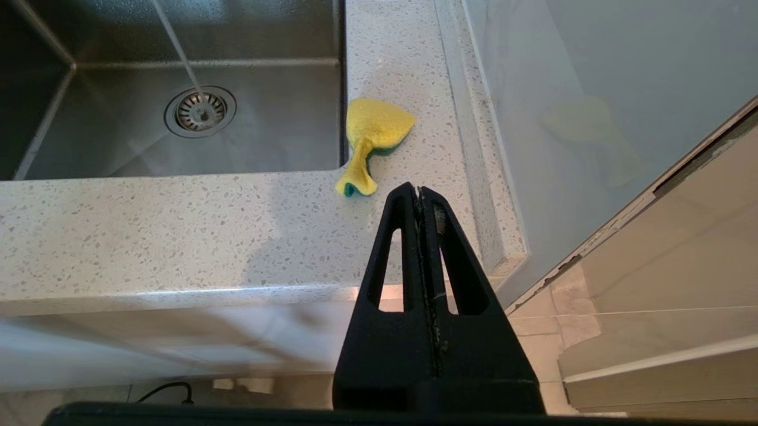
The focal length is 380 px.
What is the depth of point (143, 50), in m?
0.62
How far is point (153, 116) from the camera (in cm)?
61.2
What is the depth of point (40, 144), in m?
0.58
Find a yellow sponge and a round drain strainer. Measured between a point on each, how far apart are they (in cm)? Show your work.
Yellow sponge: pixel (380, 123), depth: about 29.5 cm
Round drain strainer: pixel (198, 113), depth: about 61.7 cm
Offset in the image plane: about 31.0 cm
Depth offset = 61.7 - 29.5 = 32.2 cm
Distance = sqrt(offset in the image plane^2 + depth offset^2) = sqrt(31.0^2 + 32.2^2) = 44.7 cm
